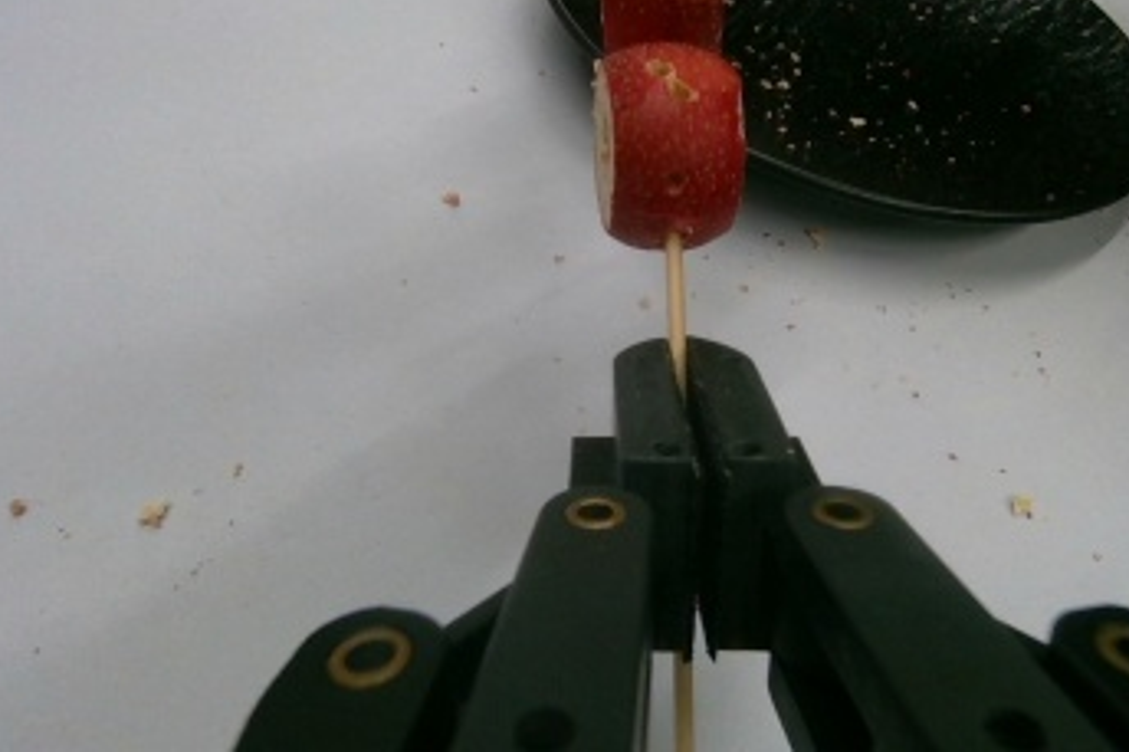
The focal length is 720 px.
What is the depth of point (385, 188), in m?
0.18
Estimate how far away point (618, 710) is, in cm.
4.8
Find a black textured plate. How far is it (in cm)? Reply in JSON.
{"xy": [953, 100], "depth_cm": 23.4}
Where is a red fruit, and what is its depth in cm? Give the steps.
Pixel: (667, 106)
Edge pixels: (669, 44), (669, 231)
Size in the image = 231 - 44 = 187 px
Physical size ≈ 2.4 cm
Depth = focal length * physical size / size in the image = 720 * 2.4 / 187 = 9.2 cm
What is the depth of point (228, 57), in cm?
20.1
